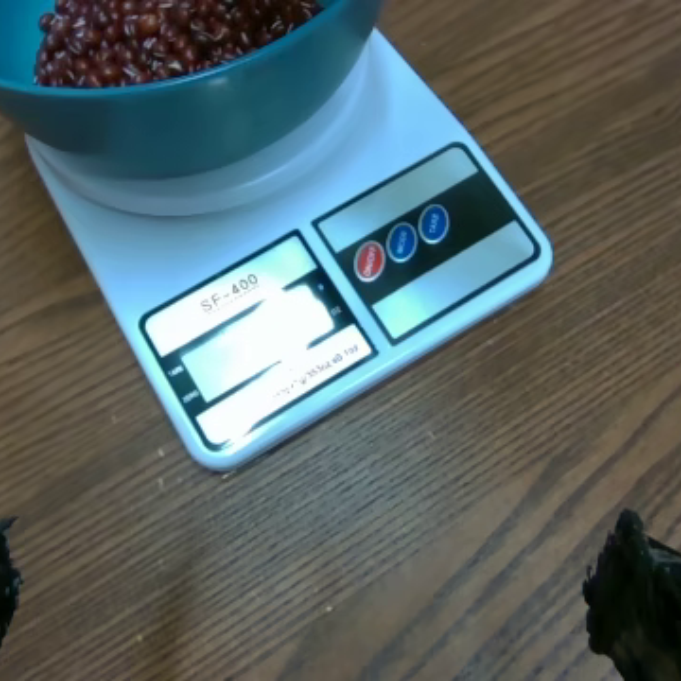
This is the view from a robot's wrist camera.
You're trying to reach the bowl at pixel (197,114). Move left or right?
left

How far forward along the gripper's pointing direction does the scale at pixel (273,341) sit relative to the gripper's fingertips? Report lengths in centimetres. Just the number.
13

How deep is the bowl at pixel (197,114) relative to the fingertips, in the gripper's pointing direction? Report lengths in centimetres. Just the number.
11

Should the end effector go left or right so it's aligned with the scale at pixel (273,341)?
left

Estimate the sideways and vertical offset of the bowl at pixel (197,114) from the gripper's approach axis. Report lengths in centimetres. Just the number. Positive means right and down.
-3, -5

